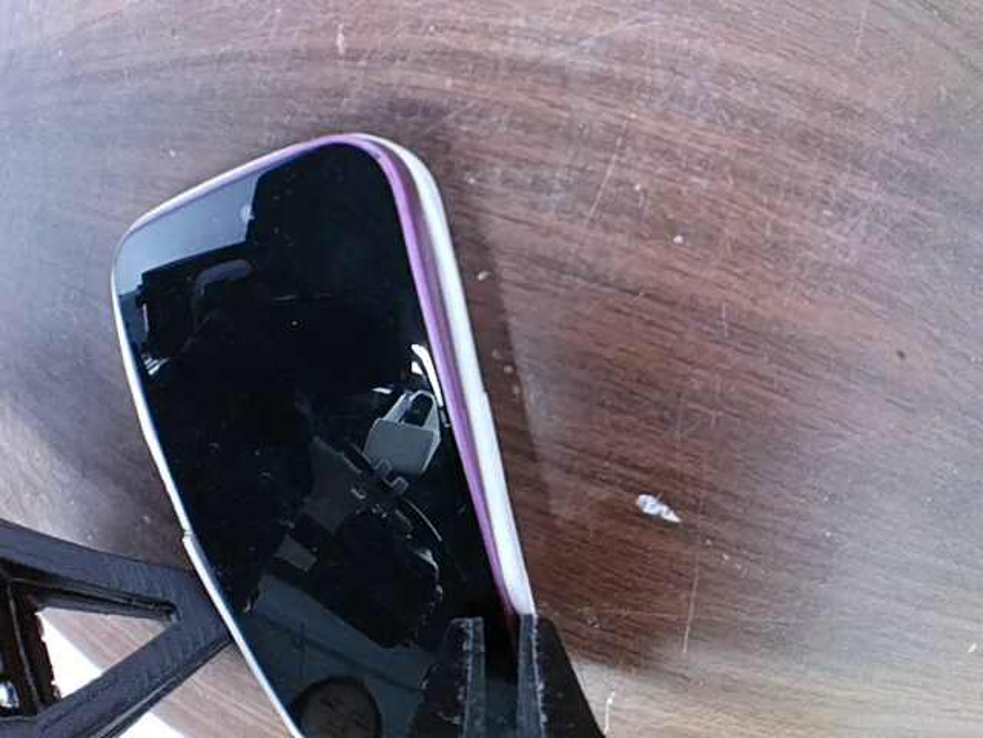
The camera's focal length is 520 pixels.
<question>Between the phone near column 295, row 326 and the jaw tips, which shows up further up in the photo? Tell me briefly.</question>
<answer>In the photo, the phone near column 295, row 326 appears further up.</answer>
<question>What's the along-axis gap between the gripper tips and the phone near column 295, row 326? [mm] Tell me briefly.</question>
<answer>Looks like 10 mm.</answer>
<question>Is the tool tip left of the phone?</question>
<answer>nope</answer>
